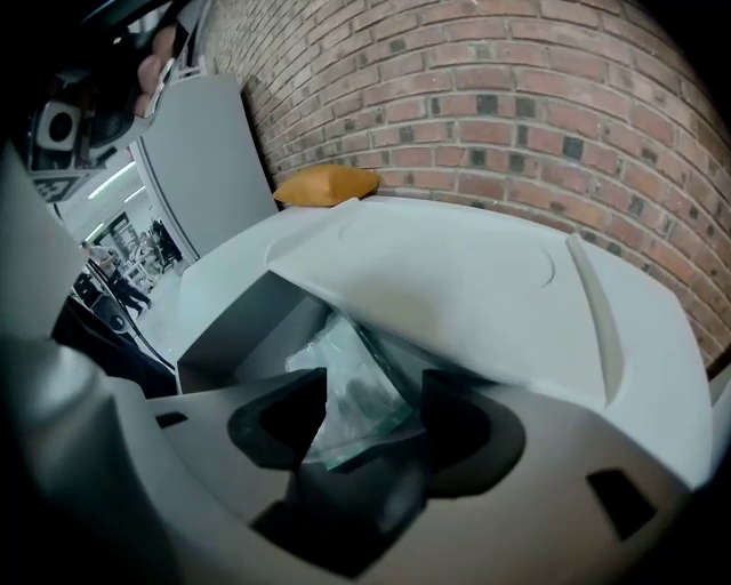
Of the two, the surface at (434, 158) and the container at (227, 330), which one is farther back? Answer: the surface at (434, 158)
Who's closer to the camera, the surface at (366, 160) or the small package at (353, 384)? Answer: the small package at (353, 384)
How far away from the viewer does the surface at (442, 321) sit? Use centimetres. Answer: 7.9 centimetres
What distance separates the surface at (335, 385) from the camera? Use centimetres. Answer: 11.3 centimetres
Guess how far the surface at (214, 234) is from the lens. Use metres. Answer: 0.654 metres
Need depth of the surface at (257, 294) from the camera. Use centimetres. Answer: 14.4 centimetres
